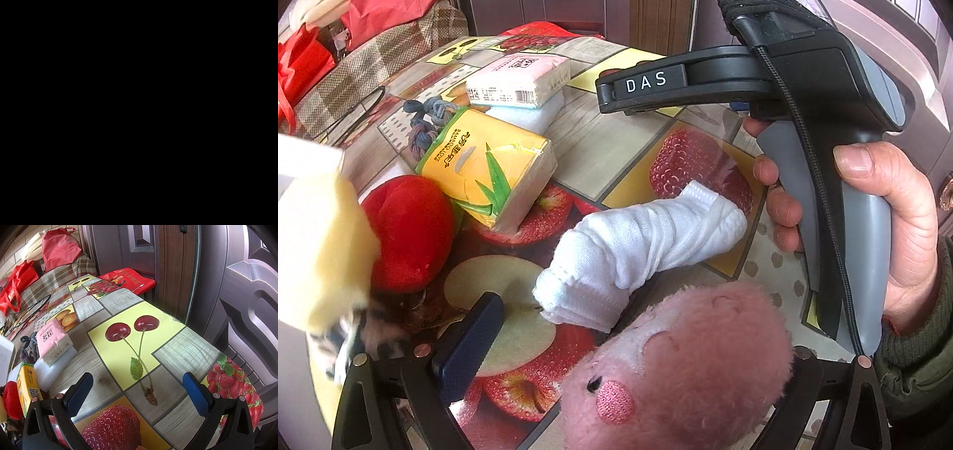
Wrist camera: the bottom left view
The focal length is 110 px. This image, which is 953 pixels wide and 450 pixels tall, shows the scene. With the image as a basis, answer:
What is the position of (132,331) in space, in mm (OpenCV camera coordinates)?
(-7, -15, 154)

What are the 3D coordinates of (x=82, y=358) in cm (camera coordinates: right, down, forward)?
(-7.8, 2.3, 13.5)

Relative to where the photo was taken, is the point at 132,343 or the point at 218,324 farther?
the point at 218,324

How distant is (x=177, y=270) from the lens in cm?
21.9

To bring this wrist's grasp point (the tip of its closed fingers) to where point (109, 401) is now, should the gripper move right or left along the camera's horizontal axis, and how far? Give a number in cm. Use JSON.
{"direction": "left", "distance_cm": 3.1}

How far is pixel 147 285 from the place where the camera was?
18.30 inches

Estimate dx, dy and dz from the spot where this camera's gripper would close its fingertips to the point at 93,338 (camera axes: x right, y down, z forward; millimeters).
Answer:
(-71, -43, 27)

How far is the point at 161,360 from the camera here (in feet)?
0.399

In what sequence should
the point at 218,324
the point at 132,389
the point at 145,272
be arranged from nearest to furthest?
1. the point at 132,389
2. the point at 218,324
3. the point at 145,272

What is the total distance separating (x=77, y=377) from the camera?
0.117m

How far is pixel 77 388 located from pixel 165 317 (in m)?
0.153

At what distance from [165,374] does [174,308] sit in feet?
0.851

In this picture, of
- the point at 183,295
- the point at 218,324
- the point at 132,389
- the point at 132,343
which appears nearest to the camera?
the point at 132,389

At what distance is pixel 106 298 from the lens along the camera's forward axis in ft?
0.720

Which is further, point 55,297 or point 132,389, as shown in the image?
point 55,297

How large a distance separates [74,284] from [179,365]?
1.623 ft

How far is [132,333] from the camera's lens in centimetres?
15.2

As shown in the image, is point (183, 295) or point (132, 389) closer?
point (132, 389)

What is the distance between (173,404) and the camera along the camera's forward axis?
90 millimetres

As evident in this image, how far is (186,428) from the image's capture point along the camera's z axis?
72mm

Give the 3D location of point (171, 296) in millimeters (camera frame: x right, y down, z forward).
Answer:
(102, -140, 293)

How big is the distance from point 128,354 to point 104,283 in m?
0.275

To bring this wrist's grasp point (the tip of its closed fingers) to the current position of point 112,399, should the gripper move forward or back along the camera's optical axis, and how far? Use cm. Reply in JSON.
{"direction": "back", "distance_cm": 3.0}

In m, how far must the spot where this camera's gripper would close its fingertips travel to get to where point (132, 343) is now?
0.038

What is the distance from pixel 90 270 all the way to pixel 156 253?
0.410 m

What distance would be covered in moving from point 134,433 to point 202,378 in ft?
0.307

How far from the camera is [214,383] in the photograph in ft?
0.307
